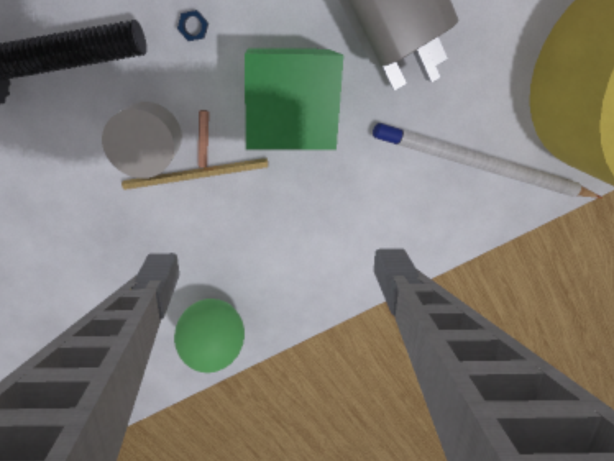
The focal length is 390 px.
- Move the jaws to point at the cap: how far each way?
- Lining the jaws up with the cap requires a translation of 66 mm to the left and 17 mm up.
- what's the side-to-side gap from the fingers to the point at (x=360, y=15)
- The horizontal offset in the image from the tool tip to the point at (x=360, y=15) is 36 mm to the right.
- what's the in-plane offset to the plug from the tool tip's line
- Lining the jaws up with the plug requires a translation of 53 mm to the right and 74 mm up.
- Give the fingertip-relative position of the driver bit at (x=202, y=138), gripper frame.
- For the tool tip to get to the driver bit at (x=202, y=138), move it 38 mm to the left, 13 mm up and 100 mm forward.
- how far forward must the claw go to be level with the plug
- Looking down the gripper's axis, the fingertips are behind the plug by 72 mm.
